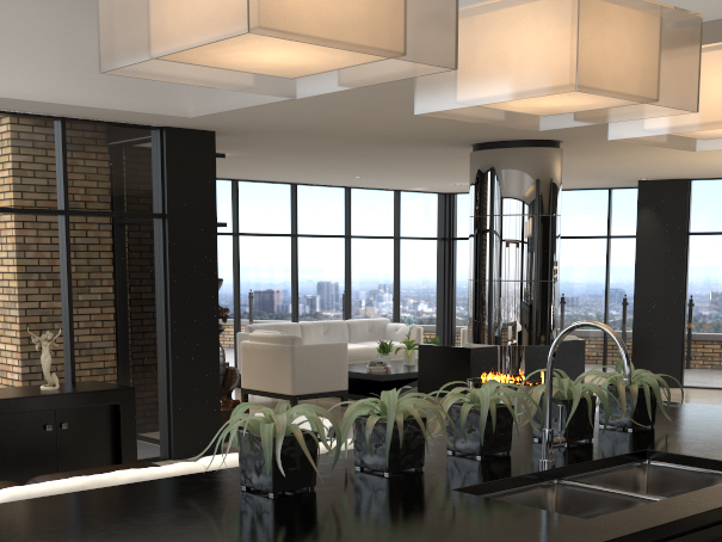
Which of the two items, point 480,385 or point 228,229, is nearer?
point 480,385

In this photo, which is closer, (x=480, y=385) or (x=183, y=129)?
(x=183, y=129)

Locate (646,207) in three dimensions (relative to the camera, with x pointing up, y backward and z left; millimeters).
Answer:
(825, -14187, -3771)

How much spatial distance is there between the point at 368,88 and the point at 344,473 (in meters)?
4.40

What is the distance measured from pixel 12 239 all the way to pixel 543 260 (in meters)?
4.58

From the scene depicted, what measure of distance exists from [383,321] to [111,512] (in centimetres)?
1310

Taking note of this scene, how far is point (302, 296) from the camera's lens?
48.8 ft

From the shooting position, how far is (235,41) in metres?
2.16

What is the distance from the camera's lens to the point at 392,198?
16.0 metres

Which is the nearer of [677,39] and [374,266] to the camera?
[677,39]

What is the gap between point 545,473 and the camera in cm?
289

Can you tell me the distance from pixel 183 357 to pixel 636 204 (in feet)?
28.9

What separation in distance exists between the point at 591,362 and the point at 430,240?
3106 millimetres

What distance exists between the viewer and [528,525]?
2.26 m

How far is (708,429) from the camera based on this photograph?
363cm

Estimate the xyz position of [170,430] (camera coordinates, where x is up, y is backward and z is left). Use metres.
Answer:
(-1.33, -8.76, 1.61)

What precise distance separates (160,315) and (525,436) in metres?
5.75

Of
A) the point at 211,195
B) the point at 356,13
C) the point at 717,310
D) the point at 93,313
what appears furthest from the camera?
the point at 717,310

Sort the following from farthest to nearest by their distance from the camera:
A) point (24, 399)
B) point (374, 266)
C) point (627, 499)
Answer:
point (374, 266)
point (24, 399)
point (627, 499)

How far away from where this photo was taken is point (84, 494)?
2.57 meters

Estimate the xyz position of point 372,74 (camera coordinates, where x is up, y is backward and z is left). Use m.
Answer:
(0.44, -2.49, -0.03)

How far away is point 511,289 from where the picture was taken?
9.70m

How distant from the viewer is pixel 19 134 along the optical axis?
801 centimetres
